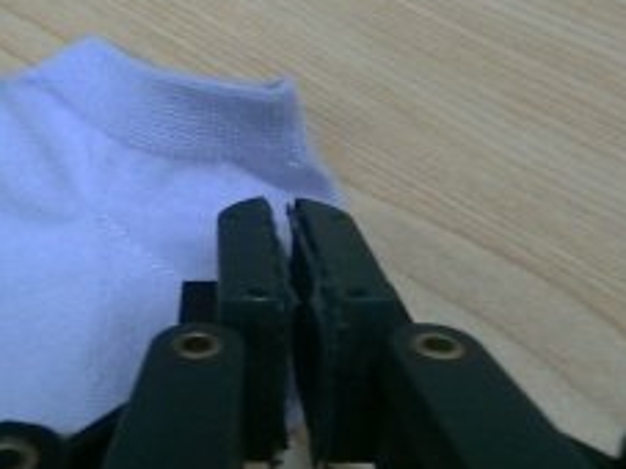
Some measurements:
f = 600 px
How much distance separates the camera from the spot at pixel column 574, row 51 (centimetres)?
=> Estimated at 14.3 centimetres.
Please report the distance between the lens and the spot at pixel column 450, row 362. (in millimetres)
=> I'd say 69 millimetres.
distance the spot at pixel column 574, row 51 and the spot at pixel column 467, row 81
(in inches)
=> About 1.0 inches apart.
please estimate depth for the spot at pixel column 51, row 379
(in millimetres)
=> Roughly 84 millimetres from the viewpoint.
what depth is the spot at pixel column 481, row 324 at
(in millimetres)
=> Depth: 114 millimetres.
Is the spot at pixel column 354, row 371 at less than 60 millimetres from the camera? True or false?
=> false
